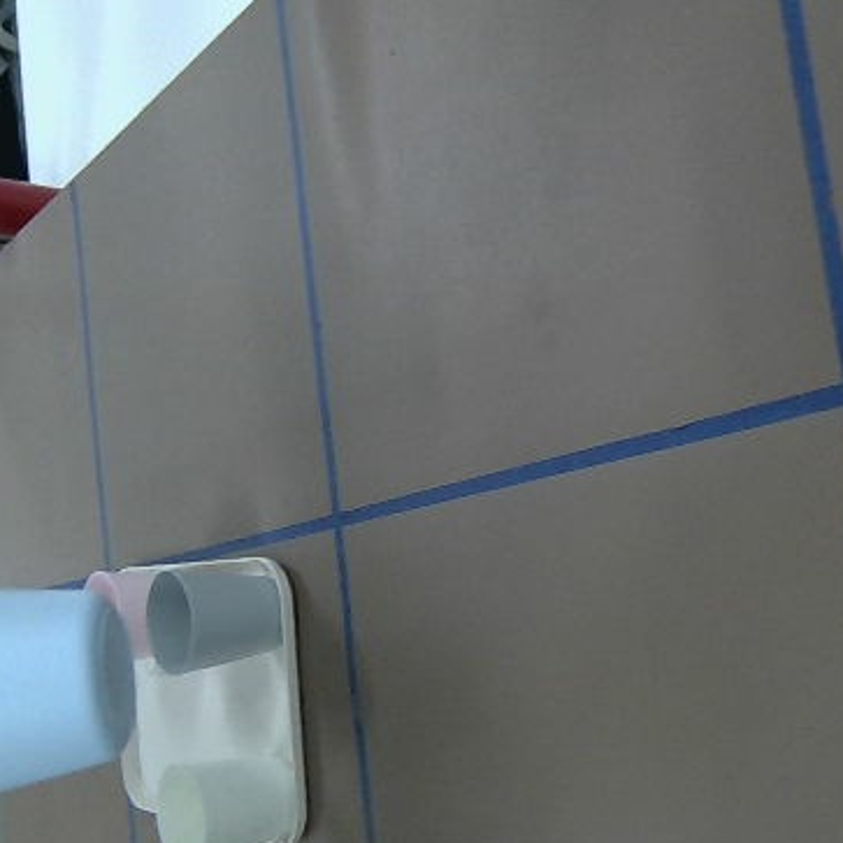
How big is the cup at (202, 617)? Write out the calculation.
Actual size: about 9.9 cm
Opposite edges: (147, 623), (279, 611)
Size in pixels = sqrt((279 - 147)^2 + (623 - 611)^2) = 133 px
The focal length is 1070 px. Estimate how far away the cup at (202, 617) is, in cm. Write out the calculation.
Distance from the camera = focal length * actual size / size in pixels = 1070 * 9.9 / 133 = 79.6 cm
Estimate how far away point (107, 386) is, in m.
1.029
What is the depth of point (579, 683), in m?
0.583
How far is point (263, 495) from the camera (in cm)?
82.3
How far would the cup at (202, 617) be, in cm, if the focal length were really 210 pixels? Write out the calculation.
Distance from the camera = focal length * actual size / size in pixels = 210 * 9.9 / 133 = 15.6 cm
